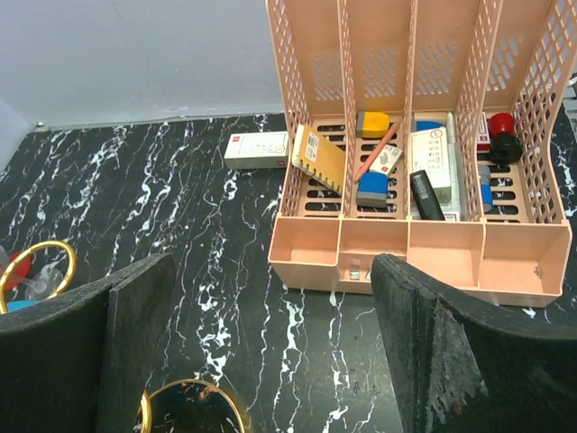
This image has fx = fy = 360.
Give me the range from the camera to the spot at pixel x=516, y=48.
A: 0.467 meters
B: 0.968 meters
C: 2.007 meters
A

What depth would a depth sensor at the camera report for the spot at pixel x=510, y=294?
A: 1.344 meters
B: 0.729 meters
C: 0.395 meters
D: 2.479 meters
C

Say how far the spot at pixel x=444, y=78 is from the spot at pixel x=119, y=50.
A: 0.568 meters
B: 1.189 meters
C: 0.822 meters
A

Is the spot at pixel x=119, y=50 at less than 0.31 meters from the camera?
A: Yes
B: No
B

